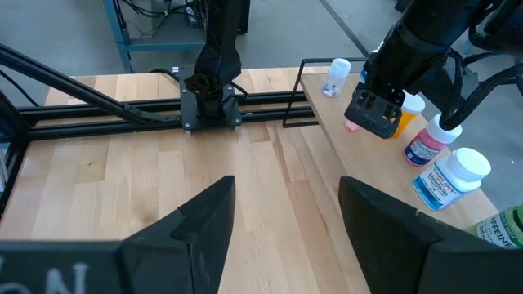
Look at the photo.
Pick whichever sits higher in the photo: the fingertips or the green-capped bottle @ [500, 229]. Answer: the fingertips
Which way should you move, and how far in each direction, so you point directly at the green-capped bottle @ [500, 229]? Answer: right 247mm, then down 129mm
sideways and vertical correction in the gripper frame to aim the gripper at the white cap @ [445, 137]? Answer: right 234mm, then down 57mm
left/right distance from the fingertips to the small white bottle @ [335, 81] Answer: right 116mm
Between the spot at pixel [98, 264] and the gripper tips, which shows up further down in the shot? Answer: the spot at pixel [98, 264]
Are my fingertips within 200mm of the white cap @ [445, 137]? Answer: no
